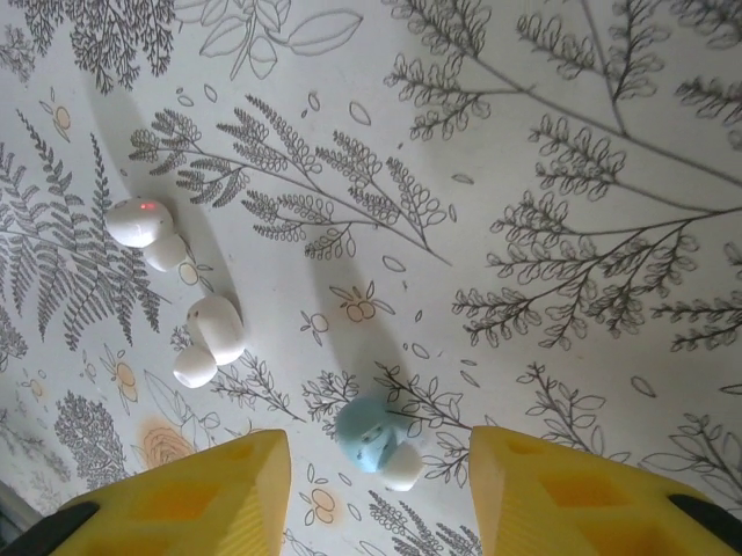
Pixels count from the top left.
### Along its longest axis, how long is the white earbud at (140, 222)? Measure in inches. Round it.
1 inch

